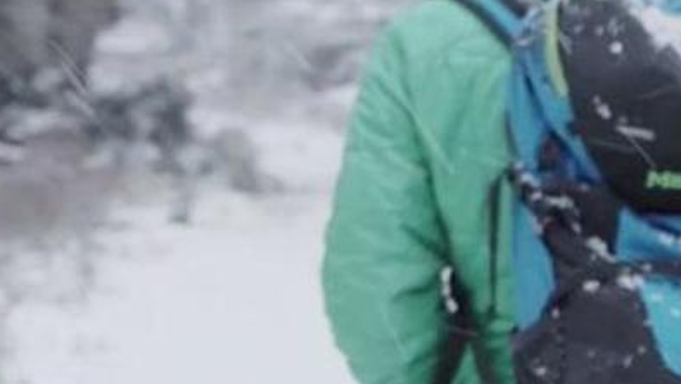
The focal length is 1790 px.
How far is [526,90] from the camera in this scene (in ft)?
6.85

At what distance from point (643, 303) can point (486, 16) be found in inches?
17.2

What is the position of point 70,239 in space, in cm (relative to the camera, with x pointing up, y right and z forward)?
(-23, -133, 890)

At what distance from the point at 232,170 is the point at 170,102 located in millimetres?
1009

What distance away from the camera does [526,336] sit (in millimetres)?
2043

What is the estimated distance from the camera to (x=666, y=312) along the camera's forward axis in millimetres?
1978

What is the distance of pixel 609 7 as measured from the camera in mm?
2052

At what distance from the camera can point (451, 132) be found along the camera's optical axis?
2.22 m

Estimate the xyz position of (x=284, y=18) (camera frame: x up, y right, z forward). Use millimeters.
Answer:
(2234, -723, 22987)

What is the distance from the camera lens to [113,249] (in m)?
8.92

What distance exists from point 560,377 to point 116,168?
29.6 ft

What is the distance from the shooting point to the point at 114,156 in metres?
11.1

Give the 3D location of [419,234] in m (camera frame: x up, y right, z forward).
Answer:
(-0.05, 0.10, 2.27)

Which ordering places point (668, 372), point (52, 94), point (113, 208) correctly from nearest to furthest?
point (668, 372)
point (113, 208)
point (52, 94)

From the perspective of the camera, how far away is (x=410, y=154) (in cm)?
225

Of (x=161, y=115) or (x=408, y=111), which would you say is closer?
(x=408, y=111)

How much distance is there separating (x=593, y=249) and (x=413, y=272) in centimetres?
32

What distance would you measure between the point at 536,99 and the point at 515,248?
0.18 metres

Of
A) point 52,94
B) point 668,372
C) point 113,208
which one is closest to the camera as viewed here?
point 668,372

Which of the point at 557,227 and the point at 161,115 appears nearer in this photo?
the point at 557,227

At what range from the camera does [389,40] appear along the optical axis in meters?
2.26

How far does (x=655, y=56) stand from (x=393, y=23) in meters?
0.38

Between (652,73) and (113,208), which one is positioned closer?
(652,73)
